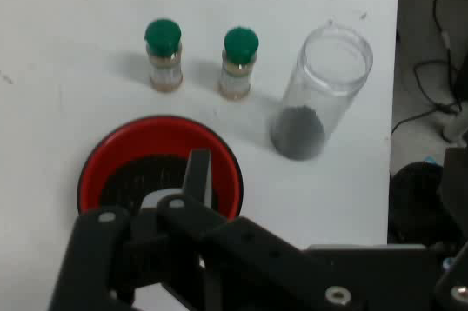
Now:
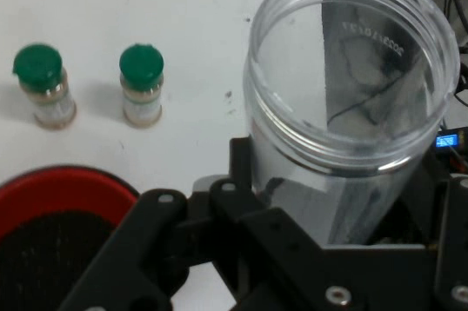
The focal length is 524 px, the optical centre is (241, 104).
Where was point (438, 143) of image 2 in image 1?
out of view
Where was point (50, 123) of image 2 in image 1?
[161, 87]
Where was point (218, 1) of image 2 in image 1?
[307, 3]
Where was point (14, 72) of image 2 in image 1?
[145, 38]
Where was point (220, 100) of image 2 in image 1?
hidden
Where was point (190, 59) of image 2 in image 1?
[278, 49]
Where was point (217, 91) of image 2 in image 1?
hidden
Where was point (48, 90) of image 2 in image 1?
[166, 57]
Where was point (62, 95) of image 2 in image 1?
[175, 63]
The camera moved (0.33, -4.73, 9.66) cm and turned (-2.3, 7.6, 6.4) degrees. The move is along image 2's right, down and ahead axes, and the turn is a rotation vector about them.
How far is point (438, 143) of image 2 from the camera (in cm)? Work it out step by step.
Match in image 1: out of view, so can't triangulate
Depth by eye ≈ 84.3 cm
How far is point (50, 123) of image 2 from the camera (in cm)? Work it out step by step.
Match in image 1: (161, 87)
Lens distortion: small
With the camera's turn undone = (161, 87) rotated by (2.3, -7.6, -6.4) degrees = (85, 78)
Disparity in y = 78 − 123 = -45 px
Pixels from centre = 78 − 104 = -26 px
Depth = (focal length × move down − pixels from centre × move ahead) / disparity = (524 × (-4.73) − (-26) × 9.66) / (-45) = (-2478.52 − (-251.16)) / (-45) = -2227.36 / (-45) = 49.5 cm
